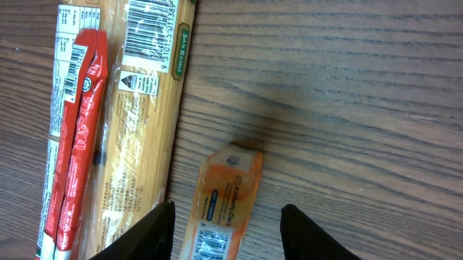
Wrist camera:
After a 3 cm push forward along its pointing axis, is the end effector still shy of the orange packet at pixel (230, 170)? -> No
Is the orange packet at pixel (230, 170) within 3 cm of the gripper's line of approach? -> Yes
